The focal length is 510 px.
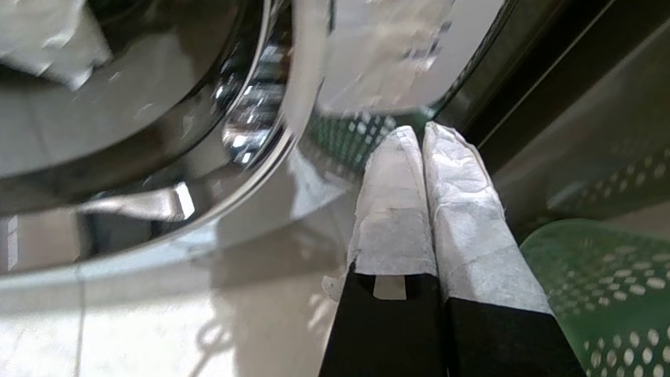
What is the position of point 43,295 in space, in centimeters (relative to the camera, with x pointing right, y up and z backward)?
(-35.7, -13.0, -66.6)

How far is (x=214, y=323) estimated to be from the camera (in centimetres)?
67.2

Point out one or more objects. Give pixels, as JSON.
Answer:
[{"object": "chrome door ring", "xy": [274, 138]}]

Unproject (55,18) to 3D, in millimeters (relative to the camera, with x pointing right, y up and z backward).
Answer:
(-84, 52, -159)

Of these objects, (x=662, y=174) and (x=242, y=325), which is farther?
(x=242, y=325)

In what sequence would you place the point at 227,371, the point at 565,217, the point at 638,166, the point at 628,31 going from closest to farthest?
the point at 628,31 → the point at 638,166 → the point at 565,217 → the point at 227,371

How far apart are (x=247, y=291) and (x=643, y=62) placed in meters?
0.56

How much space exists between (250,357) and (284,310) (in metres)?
0.07

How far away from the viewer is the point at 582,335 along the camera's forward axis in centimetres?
65.9

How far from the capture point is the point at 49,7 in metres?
0.15

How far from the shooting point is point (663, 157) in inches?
11.98

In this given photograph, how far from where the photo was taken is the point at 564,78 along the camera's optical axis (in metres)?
0.26

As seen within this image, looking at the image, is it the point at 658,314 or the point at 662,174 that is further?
the point at 658,314

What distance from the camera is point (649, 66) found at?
22.3cm

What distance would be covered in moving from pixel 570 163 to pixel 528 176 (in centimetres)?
3.4

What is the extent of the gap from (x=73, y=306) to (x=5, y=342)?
0.08m

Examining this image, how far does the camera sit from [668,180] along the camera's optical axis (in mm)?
335

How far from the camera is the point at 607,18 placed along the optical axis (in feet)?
0.71
